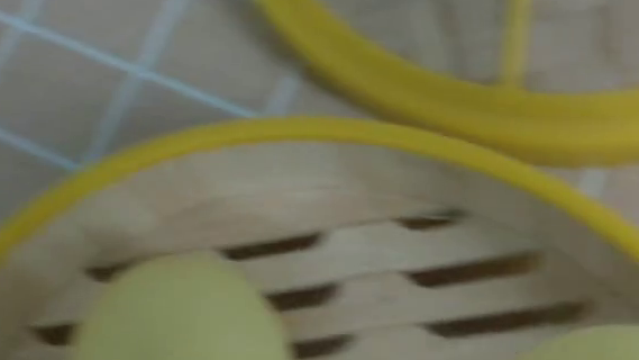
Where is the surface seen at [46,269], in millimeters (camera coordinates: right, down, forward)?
(-73, 24, 271)

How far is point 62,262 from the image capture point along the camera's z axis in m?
0.273

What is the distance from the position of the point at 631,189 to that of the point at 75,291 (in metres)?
0.159

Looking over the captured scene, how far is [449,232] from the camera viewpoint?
0.899 feet

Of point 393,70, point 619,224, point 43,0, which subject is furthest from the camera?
point 43,0

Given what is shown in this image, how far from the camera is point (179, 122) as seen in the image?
325mm

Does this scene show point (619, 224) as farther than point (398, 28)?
No

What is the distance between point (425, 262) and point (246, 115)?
8.0 cm

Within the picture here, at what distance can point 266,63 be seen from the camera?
0.325m

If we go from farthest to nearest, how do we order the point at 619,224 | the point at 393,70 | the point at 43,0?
1. the point at 43,0
2. the point at 393,70
3. the point at 619,224

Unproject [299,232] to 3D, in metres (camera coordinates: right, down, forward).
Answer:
(-0.006, 0.014, 0.280)

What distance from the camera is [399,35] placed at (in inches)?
11.50

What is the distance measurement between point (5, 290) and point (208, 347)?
6.8 cm

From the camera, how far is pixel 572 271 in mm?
258

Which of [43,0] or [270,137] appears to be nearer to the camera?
[270,137]

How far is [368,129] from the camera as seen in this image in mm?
258

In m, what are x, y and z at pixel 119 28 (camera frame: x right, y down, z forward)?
(-0.068, -0.051, 0.345)

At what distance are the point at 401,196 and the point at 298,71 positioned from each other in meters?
0.068

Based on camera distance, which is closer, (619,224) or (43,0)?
(619,224)

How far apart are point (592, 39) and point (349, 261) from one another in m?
0.088

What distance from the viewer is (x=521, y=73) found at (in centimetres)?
27.8

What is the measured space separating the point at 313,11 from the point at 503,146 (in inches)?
2.78

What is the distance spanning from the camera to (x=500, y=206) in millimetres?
253
